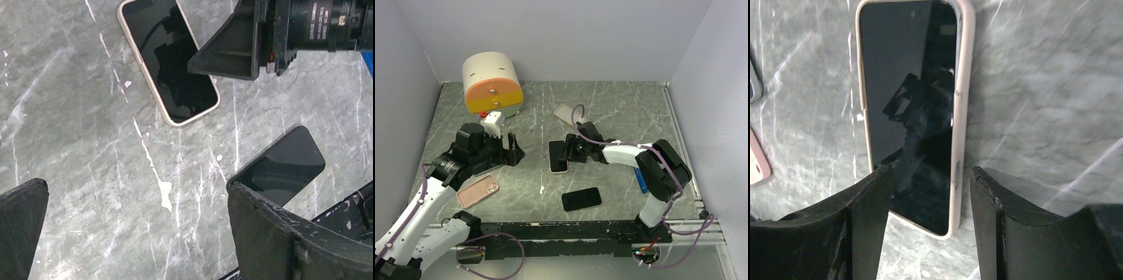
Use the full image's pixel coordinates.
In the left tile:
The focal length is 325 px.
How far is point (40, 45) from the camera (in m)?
0.335
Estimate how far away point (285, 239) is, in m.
0.086
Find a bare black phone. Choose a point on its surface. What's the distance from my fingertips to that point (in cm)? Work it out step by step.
Where the fingertips would meet: pixel (136, 186), depth ≈ 14.9 cm
Bare black phone: pixel (283, 164), depth ≈ 42.4 cm
Forward = object depth − fingertip depth = 42.4 − 14.9 = 27.5 cm
Right of the fingertips ≈ 18.1 cm
Down from the fingertips ≈ 0.4 cm
Total distance = √(forward² + right² + down²) = √(27.5² + 18.1² + 0.4²) = 32.9 cm
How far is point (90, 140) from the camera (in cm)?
34.7
